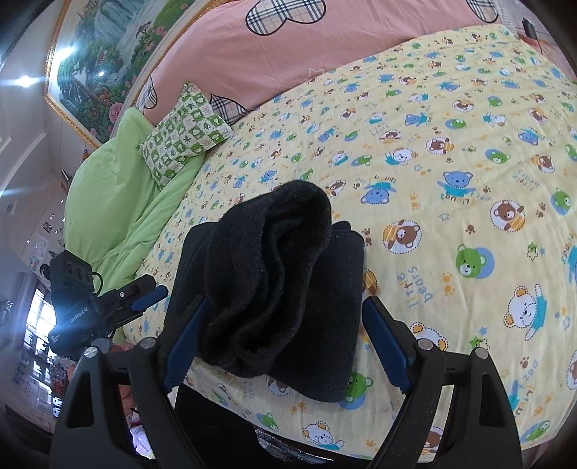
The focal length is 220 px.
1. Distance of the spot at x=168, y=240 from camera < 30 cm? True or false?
false
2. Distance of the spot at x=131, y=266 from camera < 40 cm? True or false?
false
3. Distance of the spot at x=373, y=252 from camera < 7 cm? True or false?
false
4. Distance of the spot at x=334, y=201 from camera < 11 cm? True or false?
false
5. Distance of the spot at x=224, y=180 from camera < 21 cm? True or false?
false
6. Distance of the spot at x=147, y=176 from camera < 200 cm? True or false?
true
